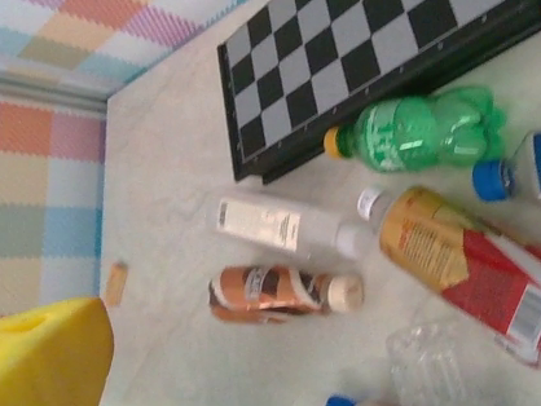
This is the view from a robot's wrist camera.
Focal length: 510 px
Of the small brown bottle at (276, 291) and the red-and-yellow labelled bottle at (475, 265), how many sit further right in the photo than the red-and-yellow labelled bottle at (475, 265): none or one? none
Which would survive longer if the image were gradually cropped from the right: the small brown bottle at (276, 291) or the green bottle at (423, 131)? the small brown bottle
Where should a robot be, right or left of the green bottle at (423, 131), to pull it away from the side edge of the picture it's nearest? left
